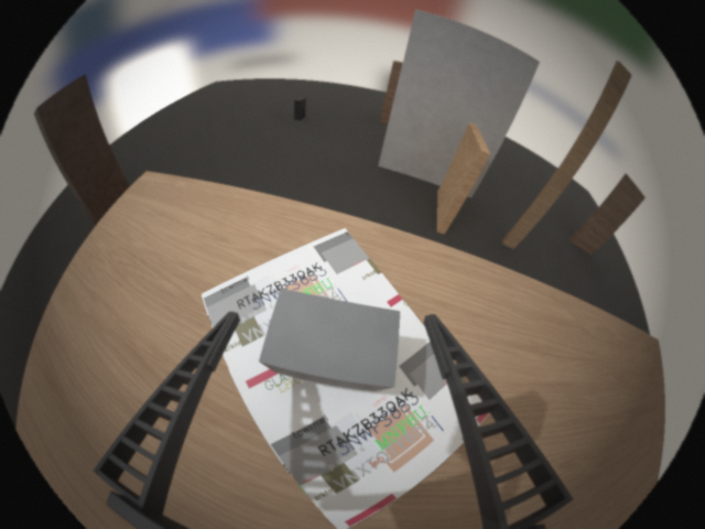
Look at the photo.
Am I right that point (422, 28) is closer to the camera than the book at (334, 423), or not? Answer yes or no. No.
Check whether the distance from the camera to the block at (332, 342) is below 0.07 metres. Answer yes or no. No.
What's the z-distance of point (225, 309) from the camera? Reply in plain English. The depth is 0.149 metres.
How far apart, point to point, are the book at (334, 423) and point (416, 277)? Reply in plain English. Somewhere around 0.141 metres.
depth of point (186, 204)
Reply in plain English. Estimated at 0.224 metres.
